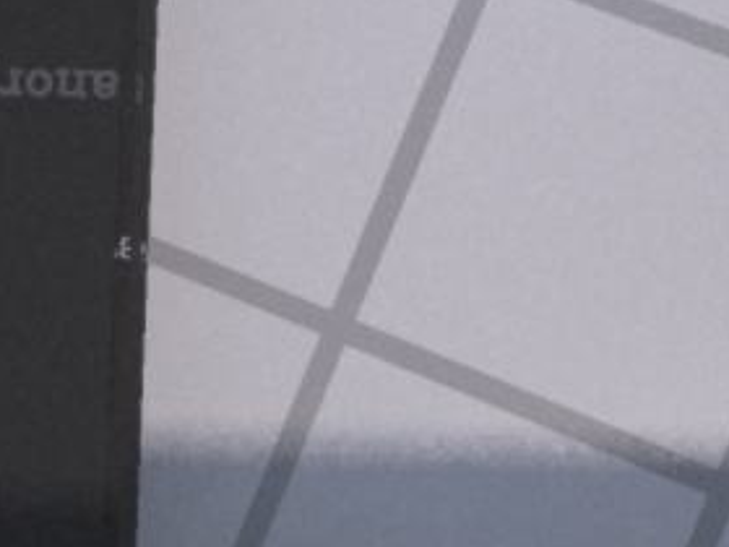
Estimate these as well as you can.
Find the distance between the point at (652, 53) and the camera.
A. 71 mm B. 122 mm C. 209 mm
B

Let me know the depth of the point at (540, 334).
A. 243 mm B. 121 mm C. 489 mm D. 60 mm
B

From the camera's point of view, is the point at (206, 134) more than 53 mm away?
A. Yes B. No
A

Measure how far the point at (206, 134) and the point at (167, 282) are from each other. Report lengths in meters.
0.013 m.

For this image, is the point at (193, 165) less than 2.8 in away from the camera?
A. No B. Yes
A

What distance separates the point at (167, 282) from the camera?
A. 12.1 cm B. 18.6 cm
A

